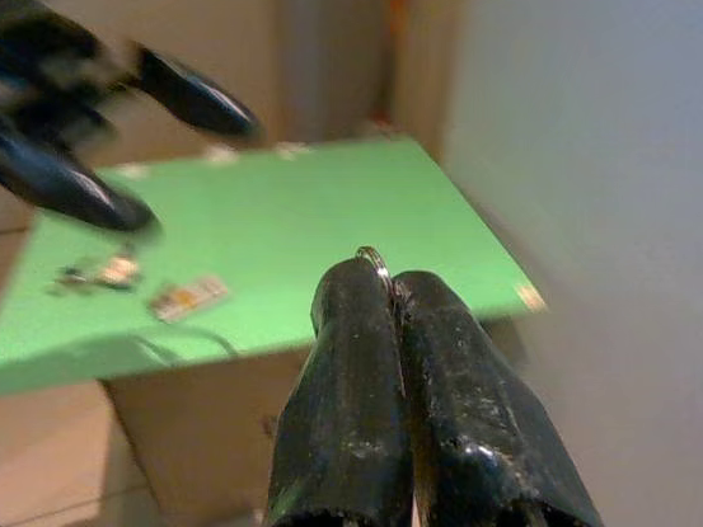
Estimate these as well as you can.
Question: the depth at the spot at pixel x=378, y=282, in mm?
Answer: Maybe 83 mm.

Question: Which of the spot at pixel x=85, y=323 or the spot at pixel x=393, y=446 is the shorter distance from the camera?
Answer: The closer one is the spot at pixel x=393, y=446.

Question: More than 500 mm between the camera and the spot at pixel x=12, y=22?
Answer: no

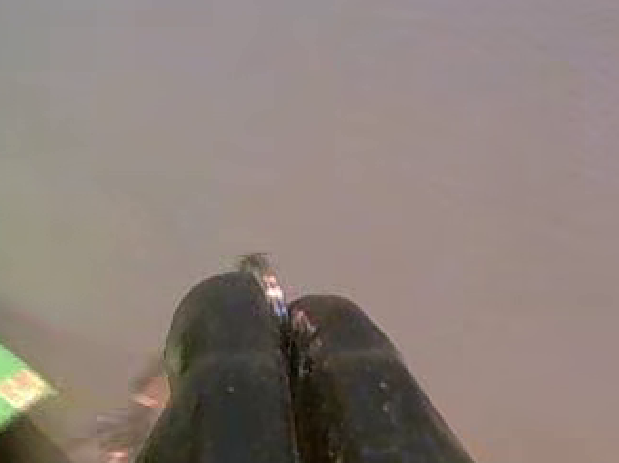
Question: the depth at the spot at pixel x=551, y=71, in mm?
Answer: Maybe 253 mm.

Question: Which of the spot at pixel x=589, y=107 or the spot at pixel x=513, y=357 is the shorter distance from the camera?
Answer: The closer one is the spot at pixel x=589, y=107.

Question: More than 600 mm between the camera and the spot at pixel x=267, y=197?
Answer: no

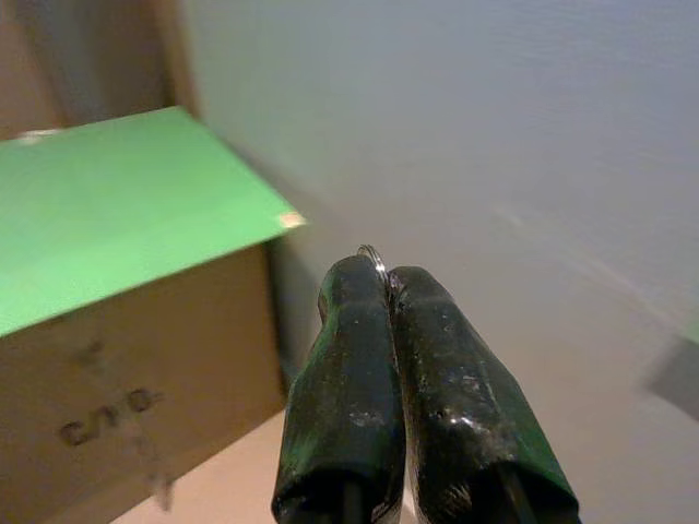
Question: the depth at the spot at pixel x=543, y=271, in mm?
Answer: Maybe 332 mm.

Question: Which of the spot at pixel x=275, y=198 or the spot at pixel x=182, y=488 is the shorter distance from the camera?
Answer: The closer one is the spot at pixel x=275, y=198.

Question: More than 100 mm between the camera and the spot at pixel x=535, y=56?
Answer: yes

